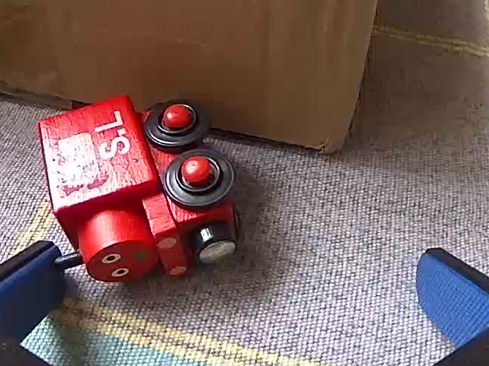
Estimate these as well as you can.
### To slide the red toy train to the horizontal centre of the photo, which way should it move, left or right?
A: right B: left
A

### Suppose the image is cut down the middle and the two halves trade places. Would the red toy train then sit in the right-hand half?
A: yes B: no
A

